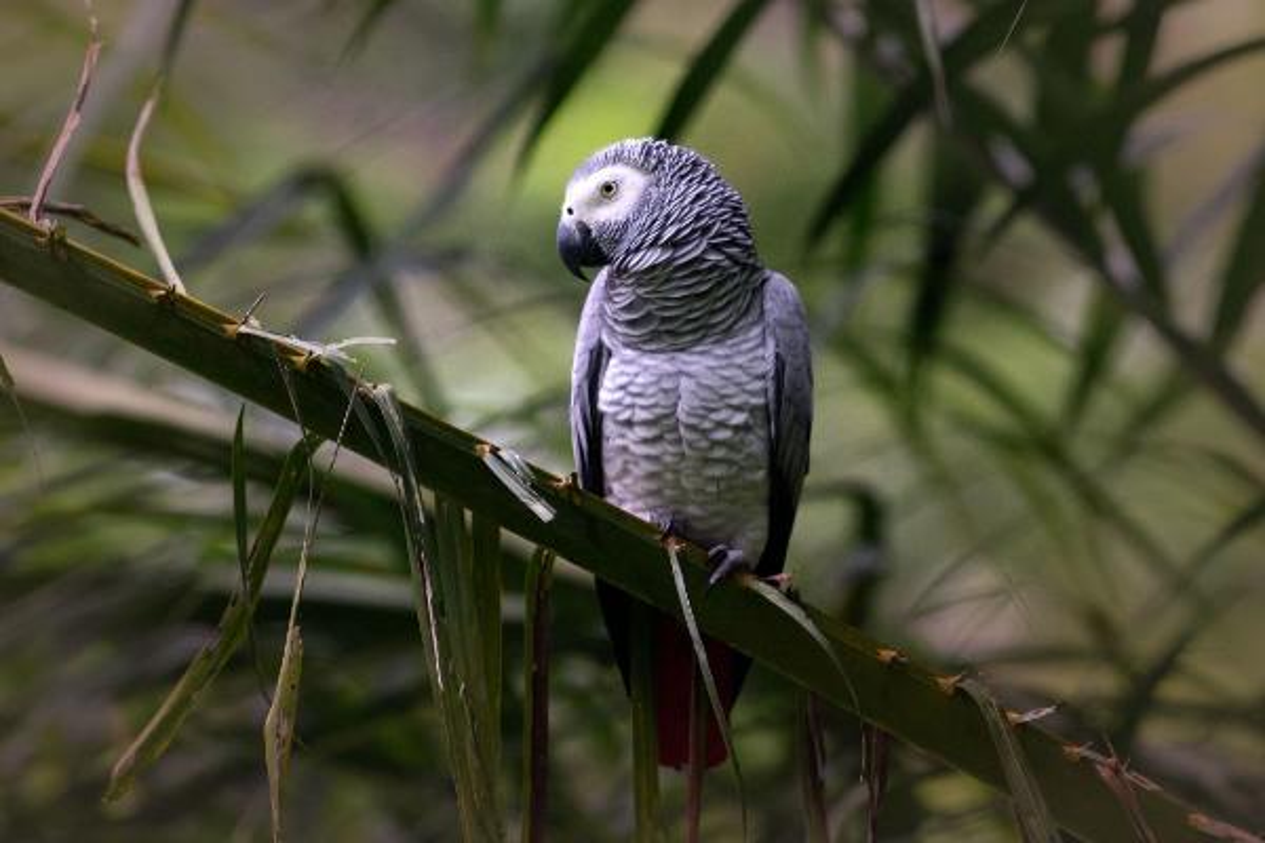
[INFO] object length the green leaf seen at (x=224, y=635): 20.5 cm
